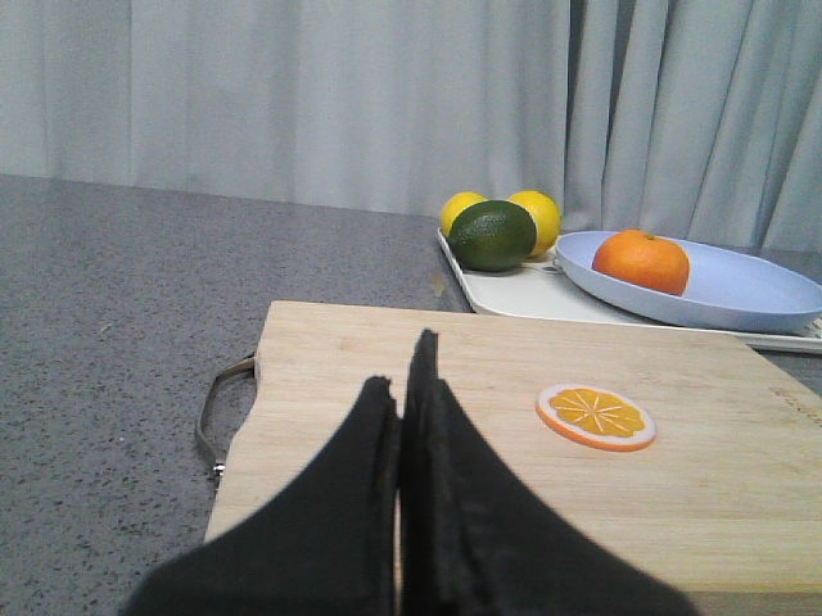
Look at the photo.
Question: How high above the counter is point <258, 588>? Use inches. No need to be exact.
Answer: 5 inches

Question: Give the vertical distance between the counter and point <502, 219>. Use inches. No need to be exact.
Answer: 2 inches

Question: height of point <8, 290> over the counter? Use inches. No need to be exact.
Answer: 0 inches

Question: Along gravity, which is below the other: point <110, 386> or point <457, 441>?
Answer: Point <110, 386>

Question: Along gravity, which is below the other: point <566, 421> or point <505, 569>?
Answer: Point <566, 421>

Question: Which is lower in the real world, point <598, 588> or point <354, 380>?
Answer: Point <354, 380>

